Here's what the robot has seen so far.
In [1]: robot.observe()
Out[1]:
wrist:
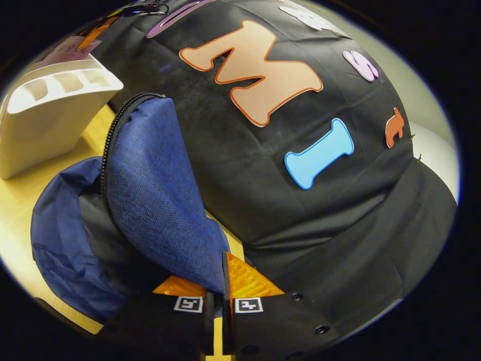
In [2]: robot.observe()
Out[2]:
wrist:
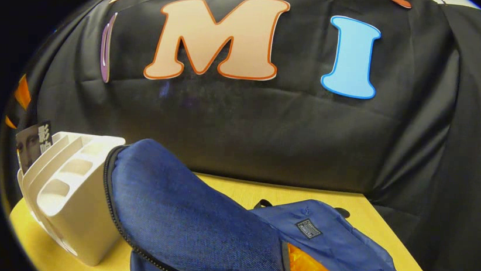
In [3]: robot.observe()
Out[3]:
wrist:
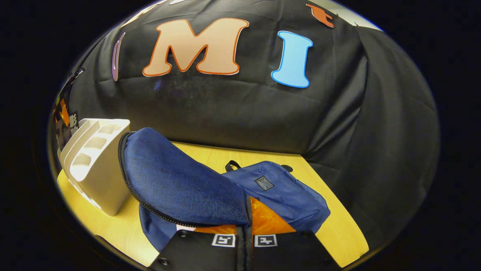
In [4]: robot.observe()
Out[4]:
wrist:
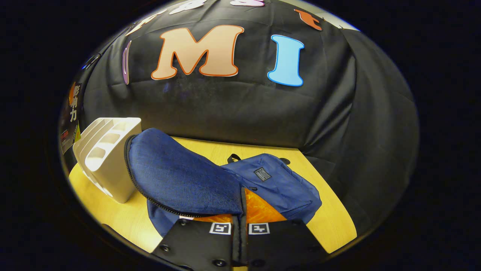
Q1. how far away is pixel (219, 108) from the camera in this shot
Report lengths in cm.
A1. 51 cm.

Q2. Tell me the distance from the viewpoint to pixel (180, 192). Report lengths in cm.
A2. 8 cm.

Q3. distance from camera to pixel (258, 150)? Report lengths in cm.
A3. 57 cm.

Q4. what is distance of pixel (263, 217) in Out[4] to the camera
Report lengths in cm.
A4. 8 cm.

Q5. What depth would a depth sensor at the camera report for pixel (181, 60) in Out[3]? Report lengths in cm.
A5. 39 cm.

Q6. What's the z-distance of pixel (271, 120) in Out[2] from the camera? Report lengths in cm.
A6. 53 cm.

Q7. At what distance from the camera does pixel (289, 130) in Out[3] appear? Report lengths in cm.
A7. 57 cm.

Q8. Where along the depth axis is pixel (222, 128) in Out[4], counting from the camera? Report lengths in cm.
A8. 56 cm.

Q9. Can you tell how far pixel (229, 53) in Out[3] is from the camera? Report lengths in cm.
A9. 40 cm.

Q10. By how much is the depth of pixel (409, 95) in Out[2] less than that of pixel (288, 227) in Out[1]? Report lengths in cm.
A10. 23 cm.

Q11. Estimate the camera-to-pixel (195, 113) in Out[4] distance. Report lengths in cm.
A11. 51 cm.

